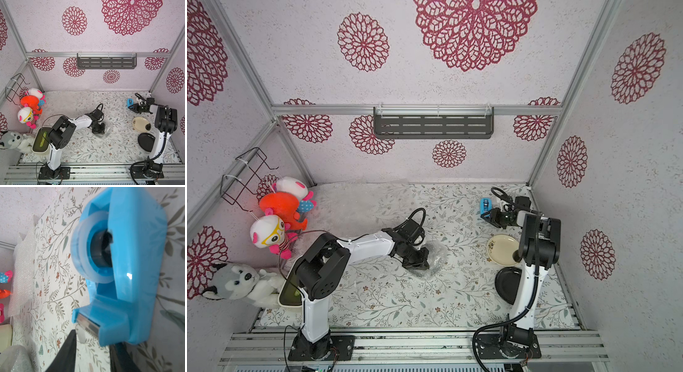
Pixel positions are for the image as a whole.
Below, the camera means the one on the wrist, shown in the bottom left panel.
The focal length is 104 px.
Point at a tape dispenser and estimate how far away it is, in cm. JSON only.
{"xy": [134, 259], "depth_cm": 5.5}
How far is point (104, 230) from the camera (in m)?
0.063
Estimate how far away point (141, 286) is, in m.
0.060
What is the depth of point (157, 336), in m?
0.074
